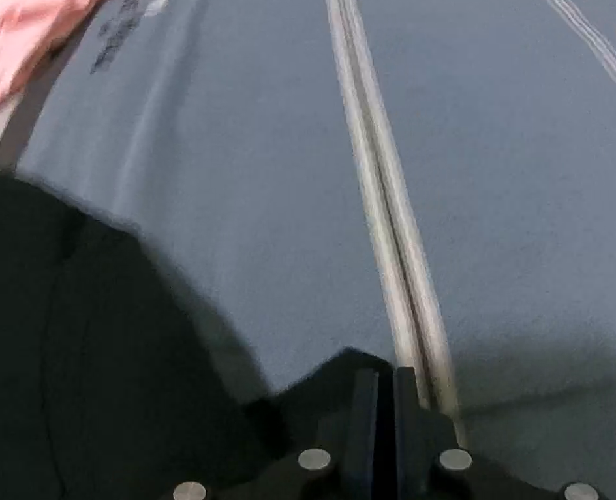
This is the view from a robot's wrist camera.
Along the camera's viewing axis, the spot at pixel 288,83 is 19.0cm out.
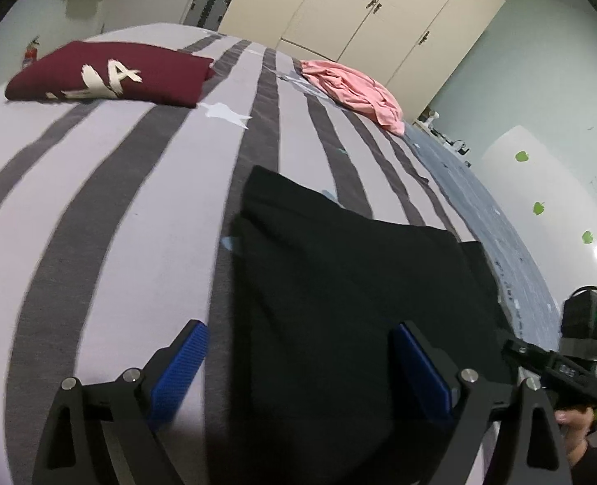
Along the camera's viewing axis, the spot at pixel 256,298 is 11.9cm out.
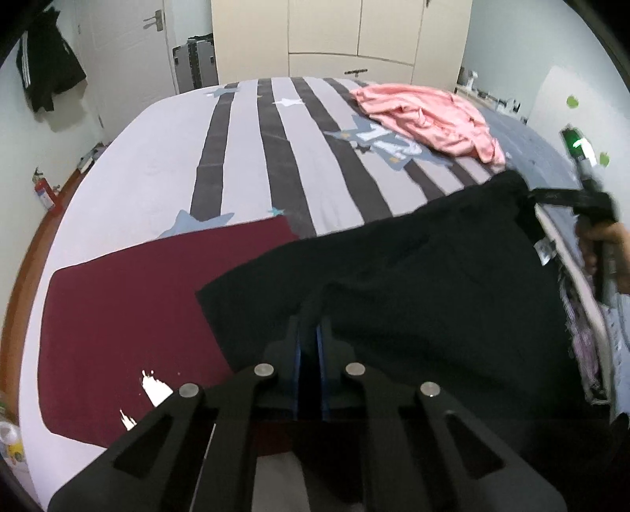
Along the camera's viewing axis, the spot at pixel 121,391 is 11.1cm out.
